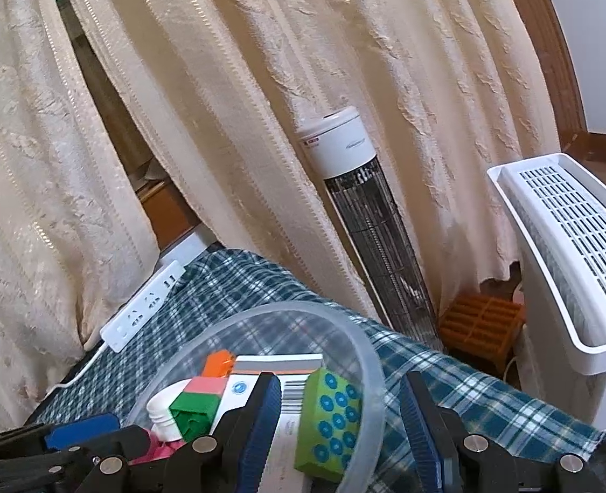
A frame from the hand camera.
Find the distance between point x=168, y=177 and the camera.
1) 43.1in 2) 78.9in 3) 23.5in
3) 23.5in
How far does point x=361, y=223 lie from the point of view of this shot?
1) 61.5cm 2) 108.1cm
1) 61.5cm
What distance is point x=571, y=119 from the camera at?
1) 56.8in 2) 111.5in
1) 56.8in
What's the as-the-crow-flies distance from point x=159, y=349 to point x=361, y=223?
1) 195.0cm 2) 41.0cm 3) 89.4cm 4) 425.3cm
2) 41.0cm
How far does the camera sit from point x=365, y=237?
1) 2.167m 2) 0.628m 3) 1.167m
2) 0.628m
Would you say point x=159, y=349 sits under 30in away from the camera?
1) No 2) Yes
2) Yes
